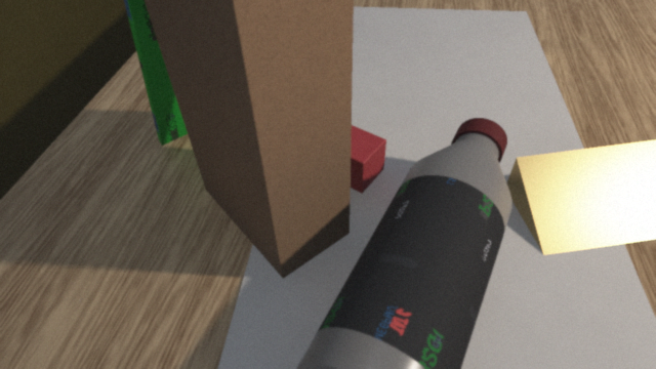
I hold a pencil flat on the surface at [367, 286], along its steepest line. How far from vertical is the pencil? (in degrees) 59
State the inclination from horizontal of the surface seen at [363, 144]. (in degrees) 0
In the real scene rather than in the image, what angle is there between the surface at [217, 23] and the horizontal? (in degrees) 90
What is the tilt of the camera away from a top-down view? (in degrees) 44
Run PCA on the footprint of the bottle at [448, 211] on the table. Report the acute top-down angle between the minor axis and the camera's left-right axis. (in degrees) 29
